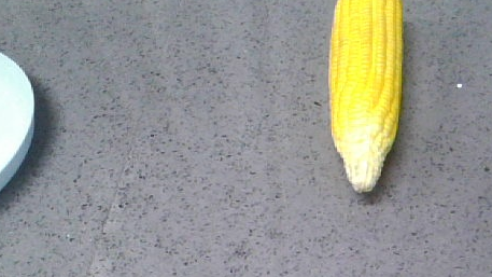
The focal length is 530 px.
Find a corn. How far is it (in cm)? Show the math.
Location: (365, 59)
Edge pixels: (329, 84), (400, 86)
Span in the image = √((400 - 329)² + (86 - 84)²) = 71 px
Real span ≈ 4.6 cm
Distance from the camera = focal length × real span / span in the image = 530 × 4.6 / 71 = 34.3 cm
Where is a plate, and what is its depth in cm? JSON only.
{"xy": [2, 97], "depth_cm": 37.0}
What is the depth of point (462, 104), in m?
0.38
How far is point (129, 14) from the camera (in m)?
0.44
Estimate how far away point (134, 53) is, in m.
0.41
